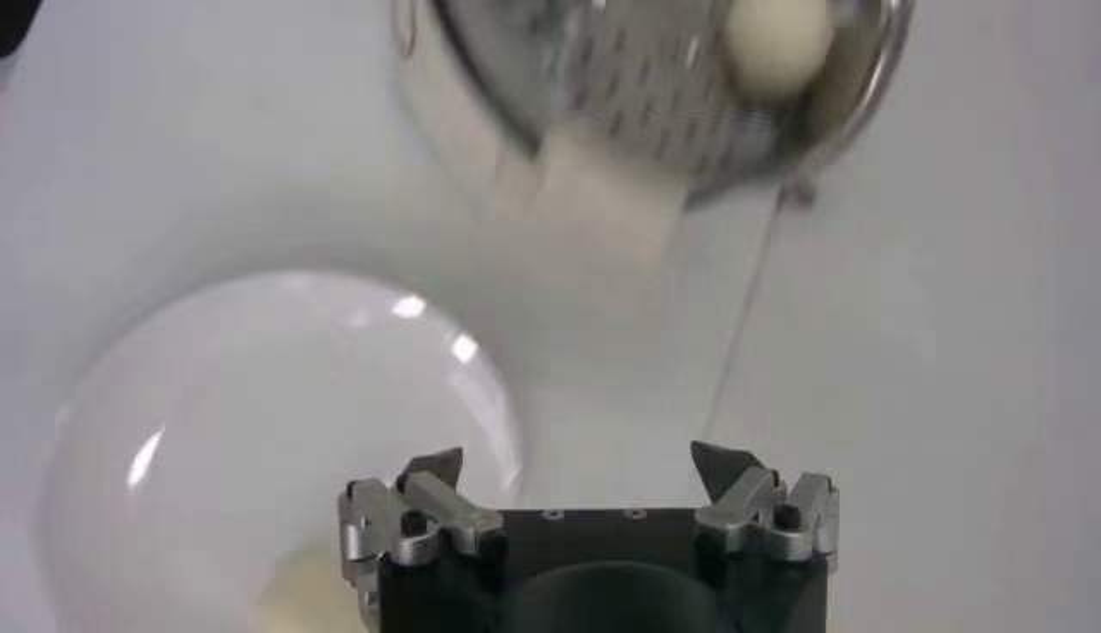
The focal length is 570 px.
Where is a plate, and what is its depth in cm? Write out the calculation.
Location: (296, 379)
Edges: (184, 298), (303, 546)
Apparent size = sqrt((303 - 184)**2 + (546 - 298)**2) = 275 px
Actual size ~ 19.7 cm
Distance from the camera = focal length * actual size / apparent size = 570 * 19.7 / 275 = 40.8 cm
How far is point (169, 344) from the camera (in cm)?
36.9
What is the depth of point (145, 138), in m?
0.371
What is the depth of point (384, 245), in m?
0.436
